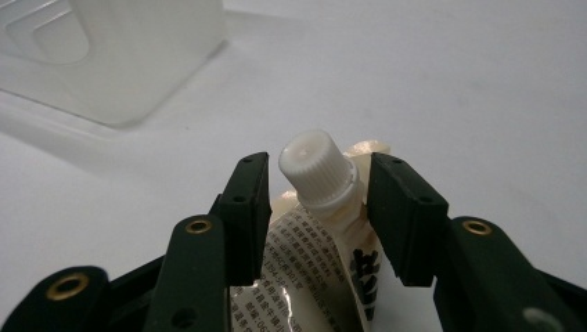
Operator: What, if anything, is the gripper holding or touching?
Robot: A cream tube with a white cap
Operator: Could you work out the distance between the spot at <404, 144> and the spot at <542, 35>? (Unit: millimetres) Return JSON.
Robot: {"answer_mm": 153}
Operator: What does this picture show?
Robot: A dark two-fingered gripper is around a cream-coloured tube with a white ridged cap, above a pale surface with a translucent plastic container nearby.
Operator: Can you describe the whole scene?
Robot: Two dark gripper fingers with brass-coloured ringed holes reach in from the bottom, on either side of a cream tube with a ridged white cap and dark printed text. Behind them is a plain, pale grey-white surface. Part of a translucent plastic container is visible in the upper left corner.
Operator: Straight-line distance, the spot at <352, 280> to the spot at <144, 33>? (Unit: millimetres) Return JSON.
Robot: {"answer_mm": 173}
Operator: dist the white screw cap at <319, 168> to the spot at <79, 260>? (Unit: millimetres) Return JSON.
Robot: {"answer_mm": 128}
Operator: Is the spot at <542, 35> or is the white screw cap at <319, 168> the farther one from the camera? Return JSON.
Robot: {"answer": "spot at <542, 35>"}
